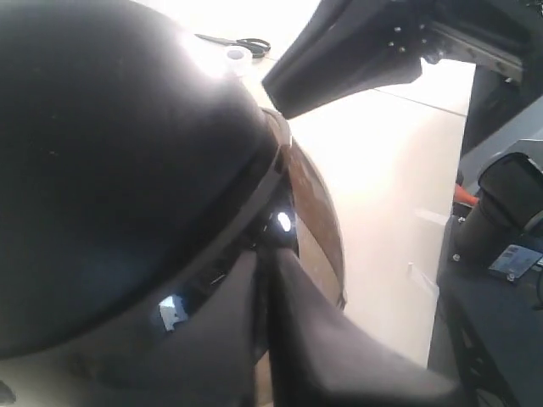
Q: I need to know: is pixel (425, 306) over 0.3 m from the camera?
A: Yes
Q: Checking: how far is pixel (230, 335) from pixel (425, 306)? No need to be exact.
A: About 0.56 m
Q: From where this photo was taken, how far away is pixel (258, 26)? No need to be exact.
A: About 1.02 m
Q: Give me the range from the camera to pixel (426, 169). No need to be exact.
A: About 0.74 m
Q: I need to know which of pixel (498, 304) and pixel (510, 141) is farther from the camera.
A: Pixel (510, 141)
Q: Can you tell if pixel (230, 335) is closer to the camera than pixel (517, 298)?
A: Yes
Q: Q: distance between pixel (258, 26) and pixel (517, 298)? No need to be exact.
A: About 0.79 m
